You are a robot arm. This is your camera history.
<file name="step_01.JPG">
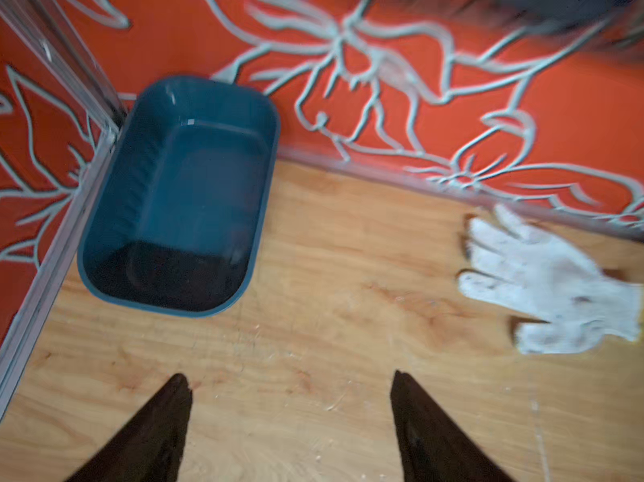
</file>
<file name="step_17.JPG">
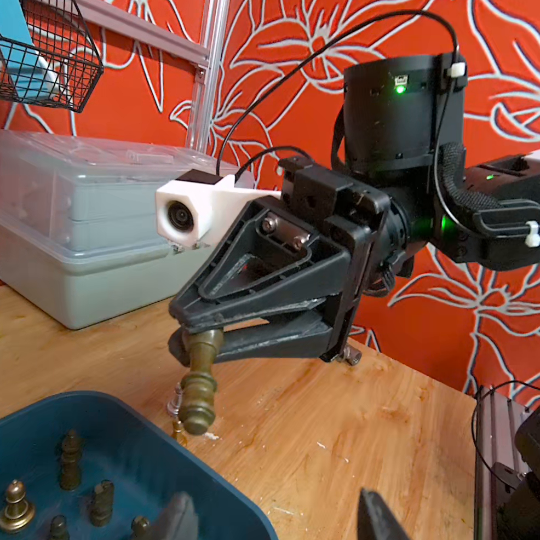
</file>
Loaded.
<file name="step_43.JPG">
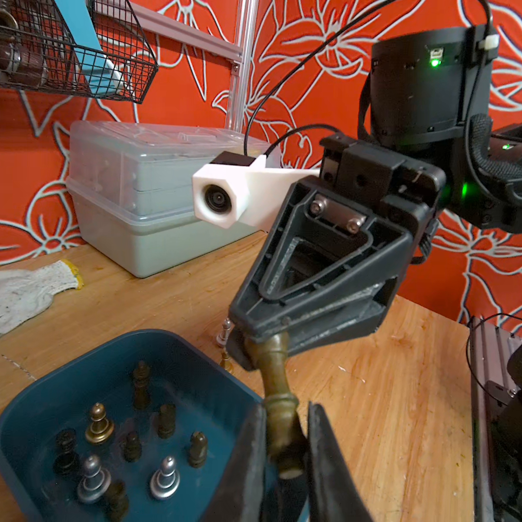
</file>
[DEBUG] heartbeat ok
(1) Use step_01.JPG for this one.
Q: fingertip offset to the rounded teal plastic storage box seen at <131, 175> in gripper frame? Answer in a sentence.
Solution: The end effector reaches the rounded teal plastic storage box seen at <131, 175> with its fingertips after moving 17.8 cm left, 0.4 cm up and 24.2 cm forward.
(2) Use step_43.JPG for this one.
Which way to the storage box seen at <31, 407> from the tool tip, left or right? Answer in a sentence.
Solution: To grasp the storage box seen at <31, 407>, the jaws have to slide left.
